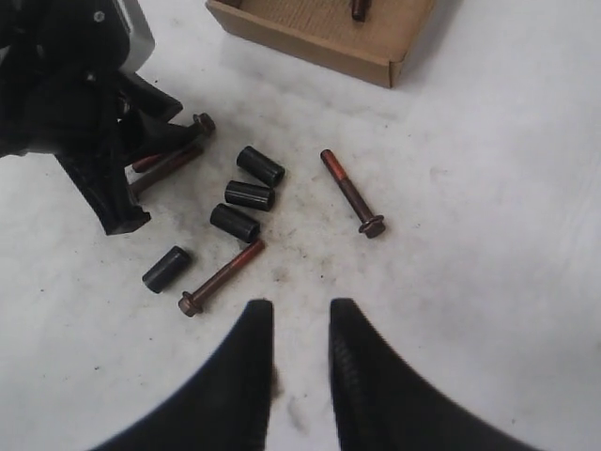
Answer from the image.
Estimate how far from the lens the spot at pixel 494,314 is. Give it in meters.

Maybe 0.309 m.

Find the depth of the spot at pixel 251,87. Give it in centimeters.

Close to 37.8 cm.

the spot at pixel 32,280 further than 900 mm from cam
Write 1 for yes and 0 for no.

0

